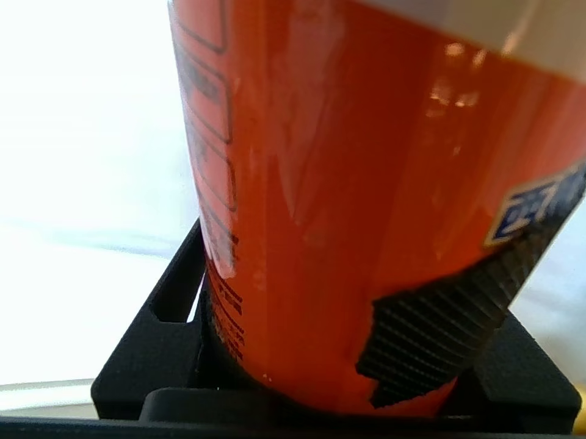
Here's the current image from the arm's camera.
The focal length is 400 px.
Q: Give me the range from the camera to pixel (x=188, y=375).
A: 7 cm
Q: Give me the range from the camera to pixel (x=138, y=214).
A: 36 cm
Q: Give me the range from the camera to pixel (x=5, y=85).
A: 27 cm
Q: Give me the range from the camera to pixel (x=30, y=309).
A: 41 cm
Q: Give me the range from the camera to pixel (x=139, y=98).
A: 29 cm
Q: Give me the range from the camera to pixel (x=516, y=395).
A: 7 cm
